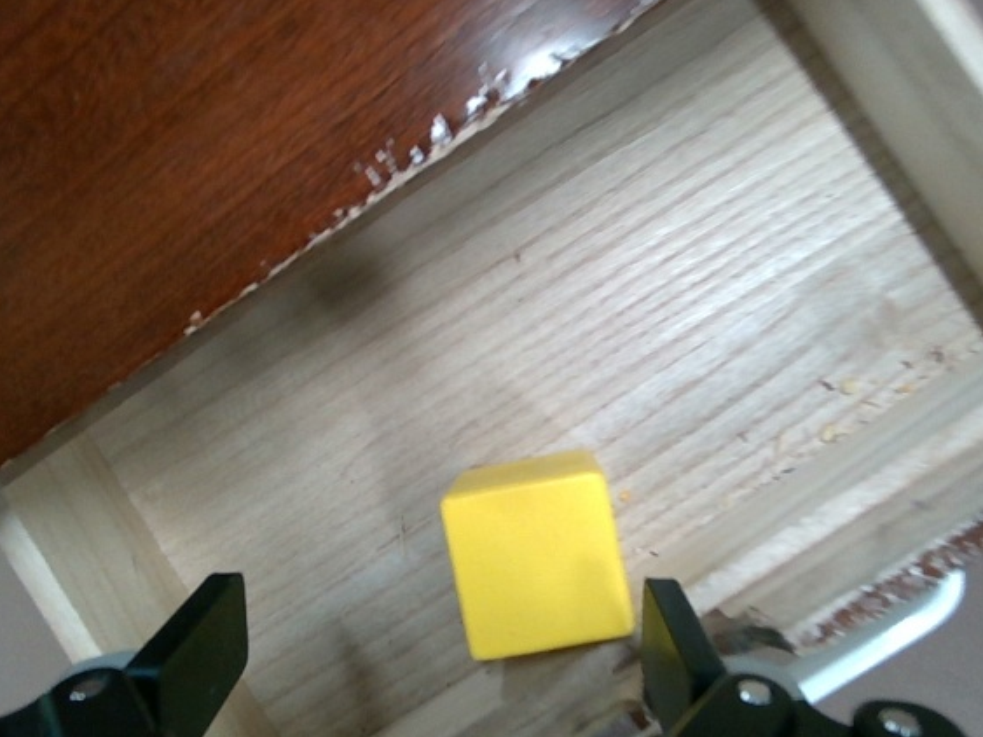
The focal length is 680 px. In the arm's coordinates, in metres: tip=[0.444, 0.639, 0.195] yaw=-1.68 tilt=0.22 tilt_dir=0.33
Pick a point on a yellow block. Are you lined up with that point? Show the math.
Yellow block: at (538, 571)
Where the gripper would land: (469, 561)
Gap right in the image ≈ 0.020 m
Gap up in the image ≈ -0.003 m
Image right, in the arm's axes = (cos(yaw), sin(yaw)) = (cos(-1.68), sin(-1.68)) = (-0.109, -0.994)
Image up, in the arm's axes = (-sin(yaw), cos(yaw)) = (0.994, -0.109)
Move = gap right * image right + gap up * image up = 0.020 * (-0.109, -0.994) + (-0.003) * (0.994, -0.109) = (-0.005, -0.020) m
Target = tip + move = (0.444, 0.639) + (-0.005, -0.020) = (0.439, 0.619) m
Distance to move = sqrt((-0.005)^2 + (-0.020)^2) = 0.021 m
Lined up (within 0.02 m)? 0.021 >= 0.02, so no
